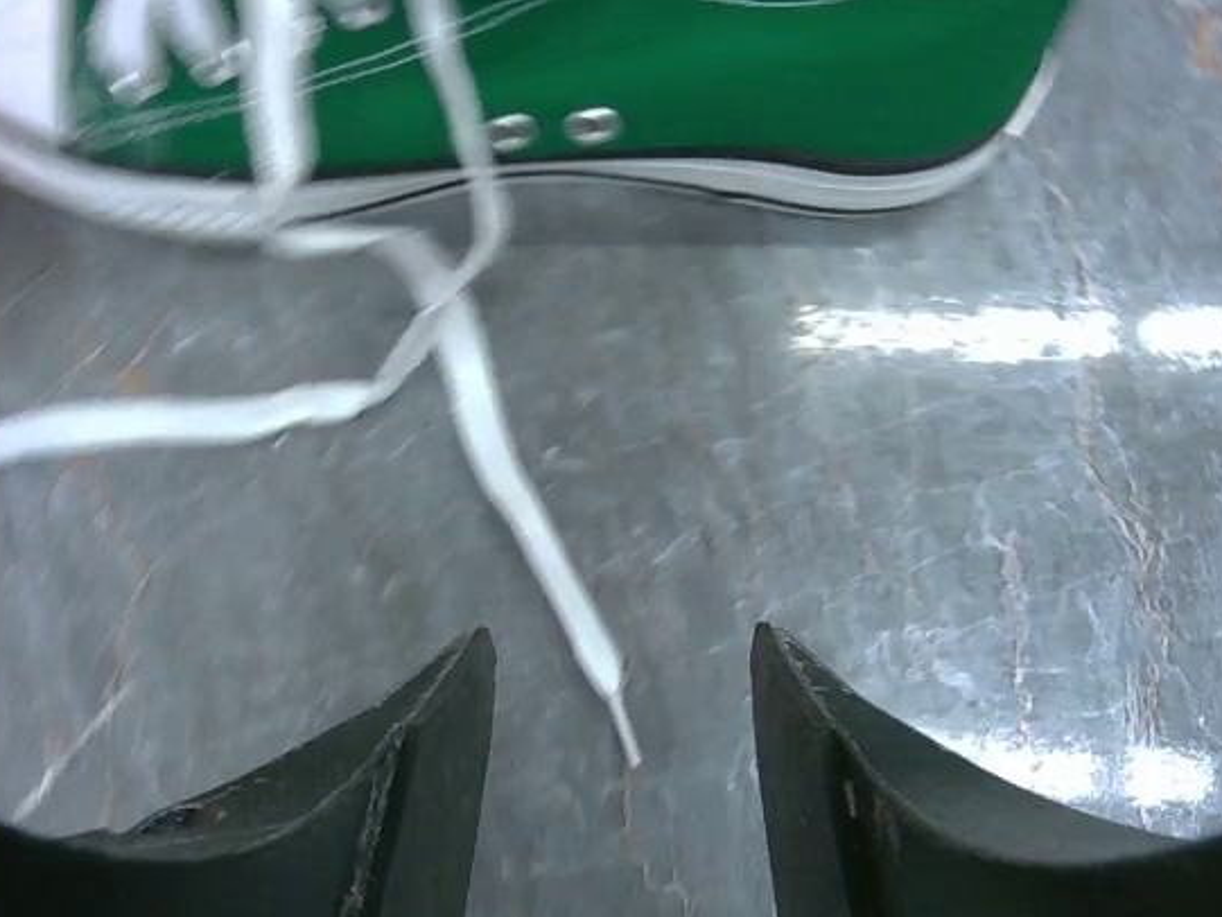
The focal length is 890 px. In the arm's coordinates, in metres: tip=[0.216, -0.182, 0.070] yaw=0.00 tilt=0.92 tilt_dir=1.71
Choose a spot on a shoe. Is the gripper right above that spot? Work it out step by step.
Shoe: pixel (796, 102)
Where the gripper would land: (673, 626)
Offset right in the picture ≈ 0.030 m
Offset up in the picture ≈ 0.102 m
Picture right, in the arm's axes = (cos(yaw), sin(yaw)) = (cos(0.00), sin(0.00)) = (1.000, 0.000)
Picture up, in the arm's axes = (-sin(yaw), cos(yaw)) = (0.000, 1.000)
Move = offset right × picture right + offset up × picture up = 0.030 × (1.000, 0.000) + 0.102 × (0.000, 1.000) = (0.030, 0.102) m
Goal = tip + move = (0.216, -0.182) + (0.030, 0.102) = (0.246, -0.080) m
Length of the move = √(0.030² + 0.102²) = 0.106 m
Lined up (within 0.02 m)? 0.106 ≥ 0.02, so no
